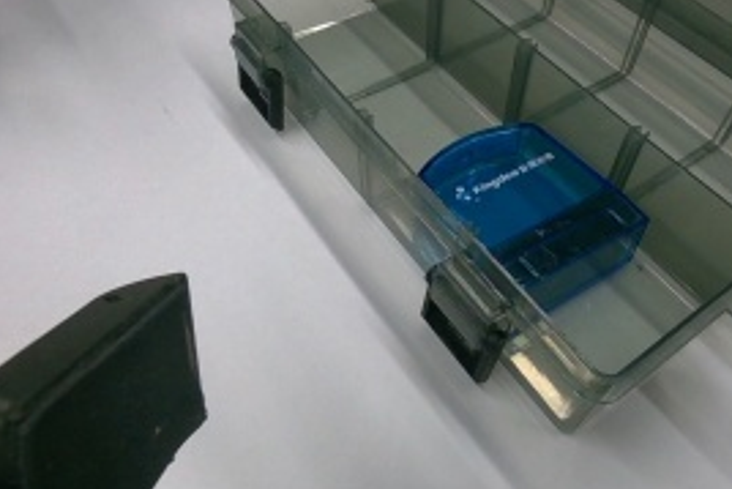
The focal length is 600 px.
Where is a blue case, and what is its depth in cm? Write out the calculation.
Position in the image: (536, 206)
Edge pixels: (468, 136), (607, 275)
Size in pixels = √((607 - 468)² + (275 - 136)²) = 197 px
Real size ≈ 6.3 cm
Distance = focal length · real size / size in pixels = 600 · 6.3 / 197 = 19.2 cm
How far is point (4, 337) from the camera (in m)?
0.169
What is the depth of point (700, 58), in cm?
21.5
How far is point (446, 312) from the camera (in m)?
0.155
